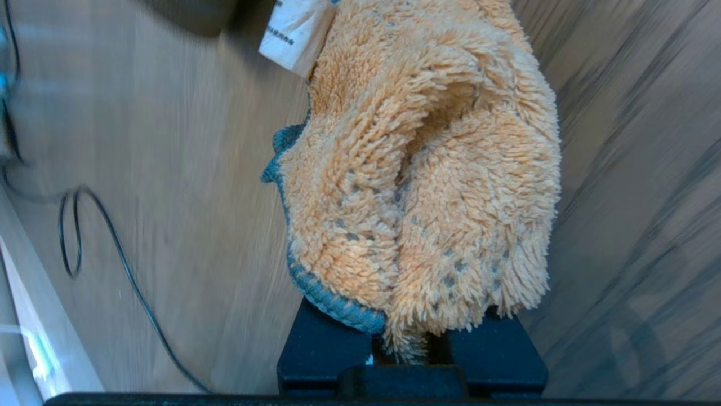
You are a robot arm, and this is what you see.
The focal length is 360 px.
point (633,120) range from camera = 0.128 metres
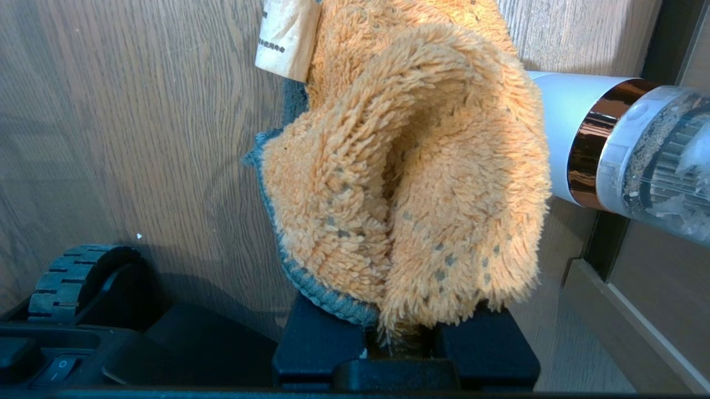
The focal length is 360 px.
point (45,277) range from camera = 0.381 metres
